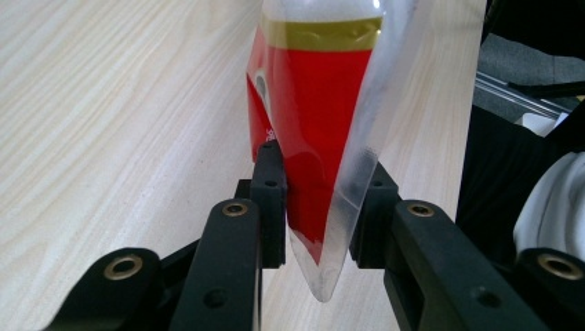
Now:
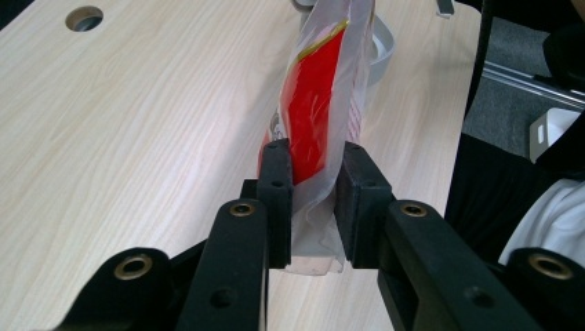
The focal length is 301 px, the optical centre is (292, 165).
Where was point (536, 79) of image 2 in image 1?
[509, 86]
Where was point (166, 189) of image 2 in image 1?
[79, 112]
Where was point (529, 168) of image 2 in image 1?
[539, 141]
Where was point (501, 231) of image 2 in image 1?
[514, 205]
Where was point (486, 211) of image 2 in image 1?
[496, 182]
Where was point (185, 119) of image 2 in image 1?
[122, 29]
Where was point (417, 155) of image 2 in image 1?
[425, 97]
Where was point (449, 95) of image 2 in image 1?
[458, 38]
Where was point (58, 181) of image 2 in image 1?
out of view
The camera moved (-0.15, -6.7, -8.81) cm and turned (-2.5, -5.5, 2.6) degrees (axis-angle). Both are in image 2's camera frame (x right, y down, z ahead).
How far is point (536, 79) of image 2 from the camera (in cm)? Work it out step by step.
In image 1: (509, 86)
Lens distortion: small
Corrected for the turn = (509, 86) rotated by (2.5, 5.5, -2.6) degrees = (555, 53)
Parallax in y = 53 − 79 = -26 px
Pixels from centre = 53 − 165 = -112 px
Depth = (focal length × move down − pixels from centre × move ahead) ÷ parallax = (301 × (-6.7) − (-112) × (-8.81)) ÷ (-26) = (-2016.7 − 986.72) ÷ (-26) = -3003.42 ÷ (-26) = 115.5 cm
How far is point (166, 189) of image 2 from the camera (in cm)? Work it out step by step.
In image 1: (79, 112)
Lens distortion: small
Corrected for the turn = (79, 112) rotated by (2.5, 5.5, -2.6) degrees = (116, 111)
Parallax in y = 111 − 189 = -78 px
Pixels from centre = 111 − 165 = -54 px
Depth = (focal length × move down − pixels from centre × move ahead) ÷ parallax = (301 × (-6.7) − (-54) × (-8.81)) ÷ (-78) = (-2016.7 − 475.74) ÷ (-78) = -2492.44 ÷ (-78) = 32.0 cm
